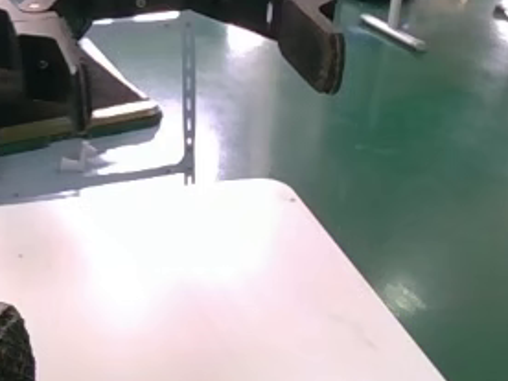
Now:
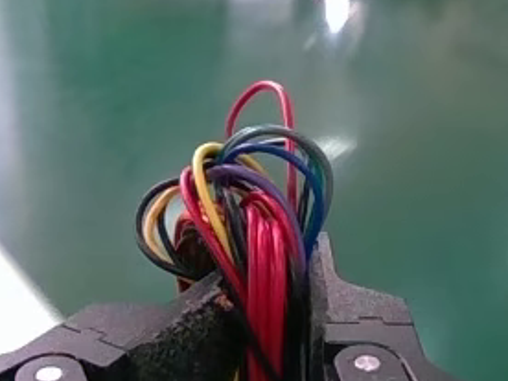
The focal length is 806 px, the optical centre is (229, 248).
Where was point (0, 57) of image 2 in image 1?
[301, 104]
